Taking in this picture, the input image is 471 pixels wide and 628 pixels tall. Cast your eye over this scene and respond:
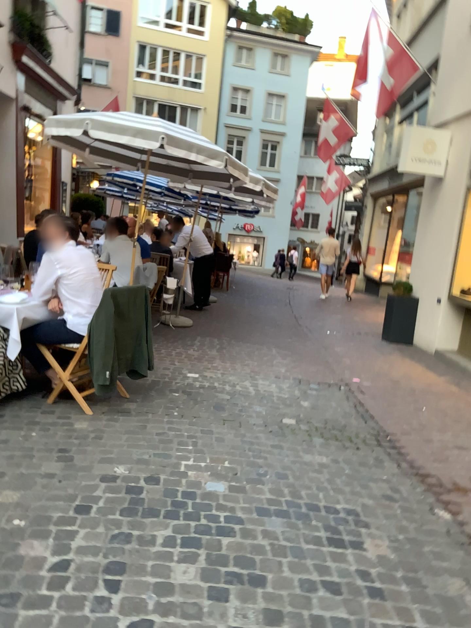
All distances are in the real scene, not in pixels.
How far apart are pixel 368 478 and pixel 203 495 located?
1.10 meters

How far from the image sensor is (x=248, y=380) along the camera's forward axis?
15.9 feet

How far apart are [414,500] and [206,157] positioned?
311 centimetres

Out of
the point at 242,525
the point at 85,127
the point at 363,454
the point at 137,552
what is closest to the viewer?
the point at 137,552

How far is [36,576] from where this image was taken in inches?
76.9

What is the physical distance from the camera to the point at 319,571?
219cm

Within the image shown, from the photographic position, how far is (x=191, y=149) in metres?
4.42

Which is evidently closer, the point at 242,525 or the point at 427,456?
the point at 242,525

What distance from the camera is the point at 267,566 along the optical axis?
2174 mm

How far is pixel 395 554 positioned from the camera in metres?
2.42

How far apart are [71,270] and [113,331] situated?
54 centimetres

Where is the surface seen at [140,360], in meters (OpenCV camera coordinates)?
(-0.73, 0.41, 4.03)

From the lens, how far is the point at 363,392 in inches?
196

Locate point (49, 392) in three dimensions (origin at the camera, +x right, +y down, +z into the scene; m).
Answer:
(-1.33, 0.61, 3.77)

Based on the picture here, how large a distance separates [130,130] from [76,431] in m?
2.43

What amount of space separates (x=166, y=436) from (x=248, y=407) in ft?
3.17

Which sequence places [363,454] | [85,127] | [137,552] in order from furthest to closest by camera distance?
[85,127]
[363,454]
[137,552]

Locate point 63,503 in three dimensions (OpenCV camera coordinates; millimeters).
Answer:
(-797, 913, 2445)

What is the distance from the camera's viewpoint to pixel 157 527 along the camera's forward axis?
2.33 meters

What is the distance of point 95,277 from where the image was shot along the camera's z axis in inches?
152

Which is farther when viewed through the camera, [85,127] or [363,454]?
[85,127]

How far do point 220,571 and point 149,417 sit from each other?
1.64 m
